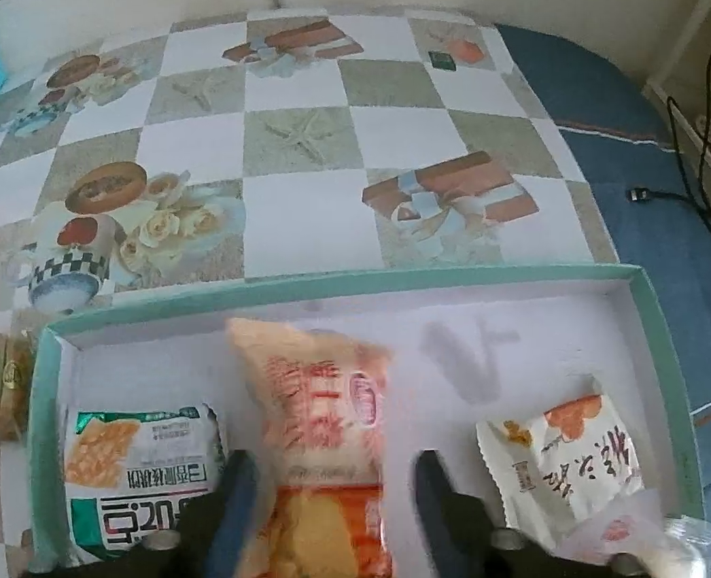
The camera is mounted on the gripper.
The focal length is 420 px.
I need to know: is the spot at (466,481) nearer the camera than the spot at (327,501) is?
No.
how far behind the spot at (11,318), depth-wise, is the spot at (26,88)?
0.091m.
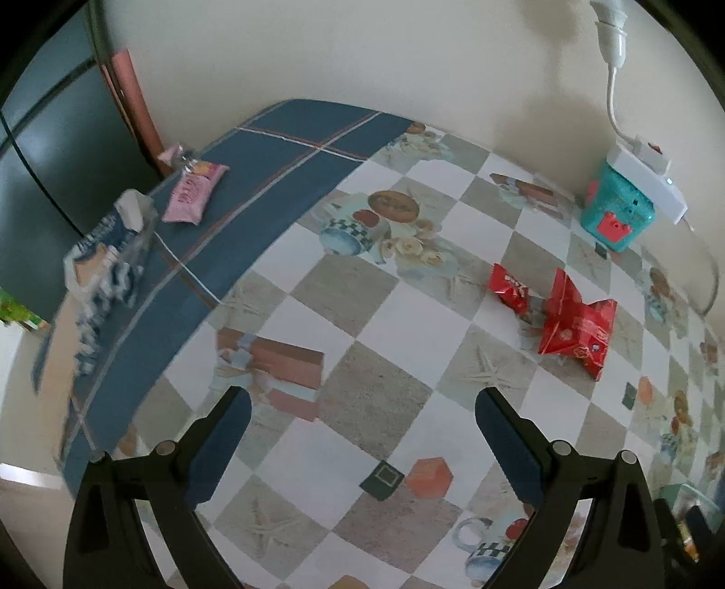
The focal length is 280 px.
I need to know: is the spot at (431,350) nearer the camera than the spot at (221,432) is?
No.
